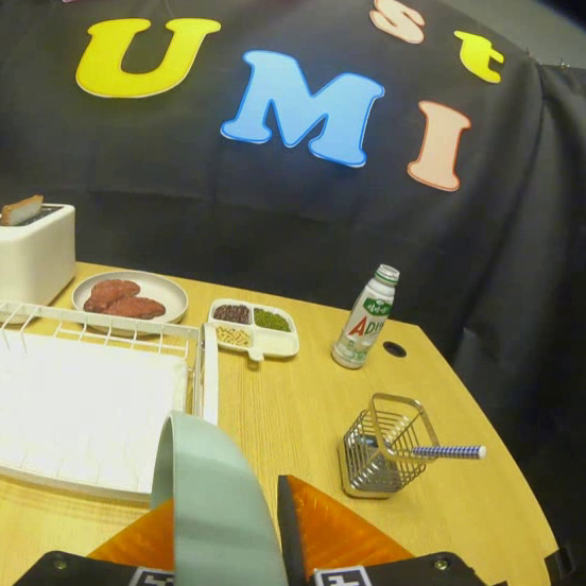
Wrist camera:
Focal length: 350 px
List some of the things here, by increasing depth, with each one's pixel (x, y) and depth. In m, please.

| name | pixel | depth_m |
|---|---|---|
| white bottle | [373, 306] | 0.499 |
| reddish brown meat | [145, 308] | 0.539 |
| reddish brown meat | [103, 294] | 0.539 |
| white divided plate | [274, 344] | 0.553 |
| white divided plate | [160, 289] | 0.614 |
| colorful letter | [346, 141] | 0.685 |
| colorful letter | [434, 166] | 0.732 |

